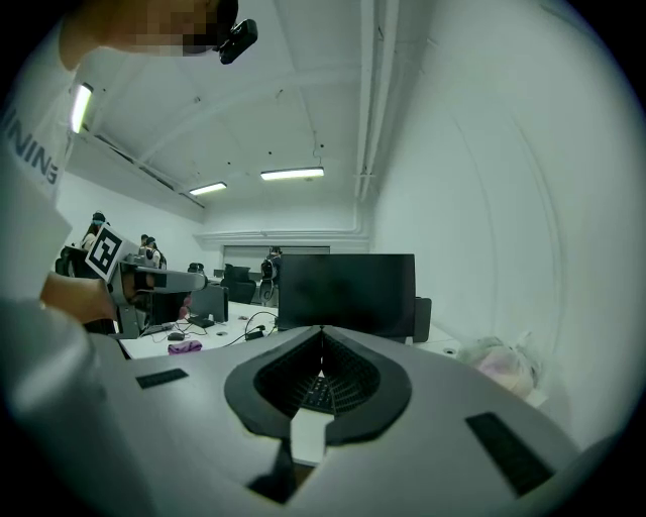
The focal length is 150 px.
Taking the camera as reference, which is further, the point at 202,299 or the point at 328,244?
the point at 328,244

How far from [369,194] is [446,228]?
3.073 meters

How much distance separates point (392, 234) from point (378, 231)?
95.6cm

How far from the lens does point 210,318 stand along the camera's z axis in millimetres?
849

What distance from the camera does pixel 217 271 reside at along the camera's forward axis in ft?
13.881

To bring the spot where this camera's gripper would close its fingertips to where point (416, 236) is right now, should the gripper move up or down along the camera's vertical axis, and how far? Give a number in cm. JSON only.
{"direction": "up", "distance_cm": 23.0}

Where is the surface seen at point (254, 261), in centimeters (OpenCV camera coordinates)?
(-203.9, 19.6, 441.4)

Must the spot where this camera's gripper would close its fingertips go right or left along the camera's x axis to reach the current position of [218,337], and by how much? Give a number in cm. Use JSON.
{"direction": "left", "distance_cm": 55.6}

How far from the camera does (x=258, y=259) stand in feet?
14.418

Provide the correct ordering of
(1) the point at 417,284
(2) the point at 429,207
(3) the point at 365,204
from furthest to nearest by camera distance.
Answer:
(3) the point at 365,204 → (1) the point at 417,284 → (2) the point at 429,207

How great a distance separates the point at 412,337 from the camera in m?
0.656

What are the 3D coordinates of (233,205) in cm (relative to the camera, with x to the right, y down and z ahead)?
(-284.8, -158.8, 440.2)

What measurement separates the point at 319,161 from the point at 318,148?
325mm

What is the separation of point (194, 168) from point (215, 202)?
180.6 cm

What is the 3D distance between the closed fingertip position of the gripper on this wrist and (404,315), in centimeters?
63.4

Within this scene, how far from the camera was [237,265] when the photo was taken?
14.831 ft

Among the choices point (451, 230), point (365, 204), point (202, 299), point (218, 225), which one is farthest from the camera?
point (218, 225)

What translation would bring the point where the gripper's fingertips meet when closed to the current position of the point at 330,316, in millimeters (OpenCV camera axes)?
(45, 217, 528)

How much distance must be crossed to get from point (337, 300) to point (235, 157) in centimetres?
373.3

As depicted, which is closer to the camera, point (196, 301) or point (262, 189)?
point (196, 301)

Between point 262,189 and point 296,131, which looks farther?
point 262,189

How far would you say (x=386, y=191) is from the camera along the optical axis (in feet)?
7.998

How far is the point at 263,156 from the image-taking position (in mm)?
2800

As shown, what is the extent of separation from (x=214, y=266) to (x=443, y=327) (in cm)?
578.8

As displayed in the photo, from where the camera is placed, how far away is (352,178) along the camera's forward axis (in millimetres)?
3353

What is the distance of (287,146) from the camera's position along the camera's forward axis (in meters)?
2.583

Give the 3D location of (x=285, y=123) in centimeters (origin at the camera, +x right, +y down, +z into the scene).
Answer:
(-61.6, -219.8, 205.6)
